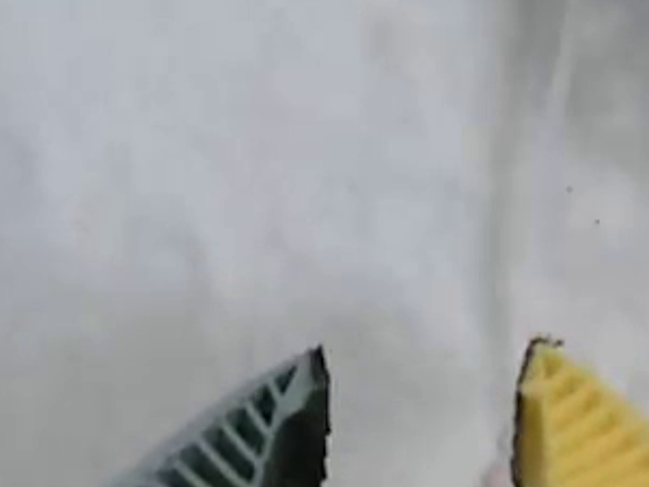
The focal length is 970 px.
Query: What's the camera's distance to the spot at pixel (594, 113) (inches)?
Result: 6.7
Query: What's the camera's distance to the spot at pixel (283, 285) (inches)?
Result: 6.8
Query: What's the camera's distance to the spot at pixel (26, 401) (inches)?
Result: 6.9
Query: What's the camera's distance to the spot at pixel (274, 156) (inches)?
Result: 7.1
Query: What's the camera's distance to the spot at pixel (136, 263) (inches)?
Result: 7.1
Query: What's the camera's distance to the spot at pixel (507, 113) (inches)?
Result: 6.8
Query: Can you tell how far the spot at pixel (115, 1) is from the camera (inches)?
Result: 7.8
Query: How much is the distance from the spot at pixel (594, 113) to the spot at pixel (274, 156) (inches)?
Result: 2.3
